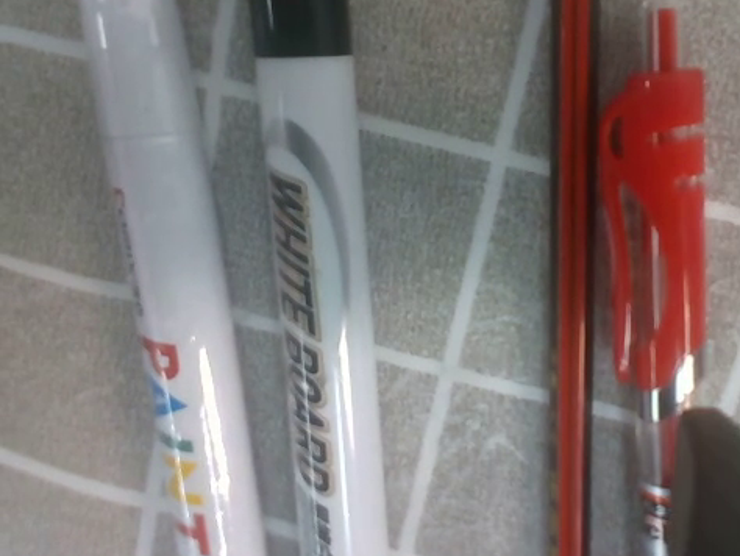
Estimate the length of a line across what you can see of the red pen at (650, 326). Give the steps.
True size ≈ 1.5 cm
Edge pixels: (614, 327), (705, 326)
Size in pixels = √((705 - 614)² + (327 - 326)²) = 91 px
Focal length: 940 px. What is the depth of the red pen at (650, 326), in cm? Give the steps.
Depth = focal length · true size / size in pixels = 940 · 1.5 / 91 = 15.5 cm
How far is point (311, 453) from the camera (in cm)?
16.3
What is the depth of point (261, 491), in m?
0.177
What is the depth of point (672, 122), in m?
0.144
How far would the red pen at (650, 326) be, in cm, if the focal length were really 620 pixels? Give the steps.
Depth = focal length · true size / size in pixels = 620 · 1.5 / 91 = 10.2 cm
